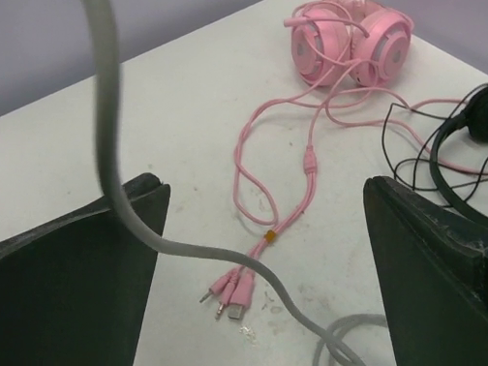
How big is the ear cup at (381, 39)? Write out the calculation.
True size: about 9.7 cm
Edge pixels: (380, 84), (383, 9)
Apparent size = sqrt((383 - 380)^2 + (84 - 9)^2) = 75 px
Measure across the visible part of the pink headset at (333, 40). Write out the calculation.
True size: about 15.6 cm
Edge pixels: (291, 40), (409, 42)
Apparent size = sqrt((409 - 291)^2 + (42 - 40)^2) = 118 px
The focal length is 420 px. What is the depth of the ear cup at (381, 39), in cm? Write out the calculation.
Depth = focal length * true size / apparent size = 420 * 9.7 / 75 = 54.3 cm
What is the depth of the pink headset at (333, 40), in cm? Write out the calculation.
Depth = focal length * true size / apparent size = 420 * 15.6 / 118 = 55.5 cm
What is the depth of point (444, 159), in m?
0.499
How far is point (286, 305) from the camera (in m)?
0.385
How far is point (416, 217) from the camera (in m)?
0.101
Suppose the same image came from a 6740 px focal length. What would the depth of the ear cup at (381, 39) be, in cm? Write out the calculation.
Depth = focal length * true size / apparent size = 6740 * 9.7 / 75 = 871.7 cm
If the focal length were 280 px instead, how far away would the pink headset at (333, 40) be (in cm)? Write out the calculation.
Depth = focal length * true size / apparent size = 280 * 15.6 / 118 = 37.0 cm
